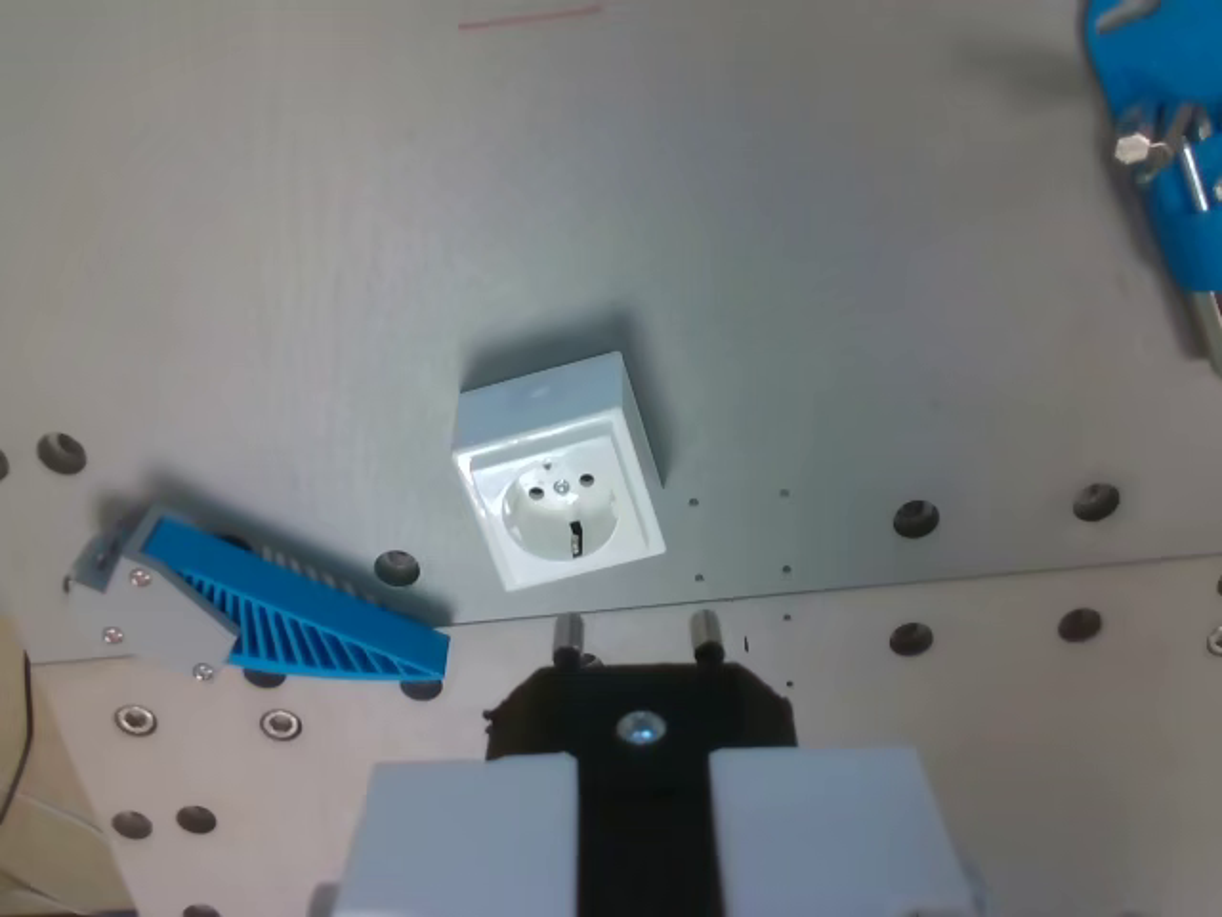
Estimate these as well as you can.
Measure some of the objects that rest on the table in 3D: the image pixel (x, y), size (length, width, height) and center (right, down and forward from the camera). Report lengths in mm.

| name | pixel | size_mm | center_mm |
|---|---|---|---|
| white power socket | [556, 467] | [64, 61, 50] | [-16, 2, 419] |
| blue plastic tool | [289, 621] | [120, 35, 36] | [-125, 61, 460] |

